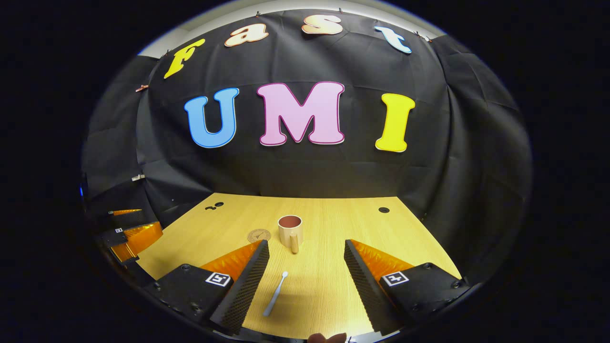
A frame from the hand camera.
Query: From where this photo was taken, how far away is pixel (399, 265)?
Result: 0.080 metres
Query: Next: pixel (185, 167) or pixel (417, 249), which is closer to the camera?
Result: Pixel (417, 249)
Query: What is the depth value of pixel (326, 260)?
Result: 0.371 metres
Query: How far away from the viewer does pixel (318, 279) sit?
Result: 0.307 metres
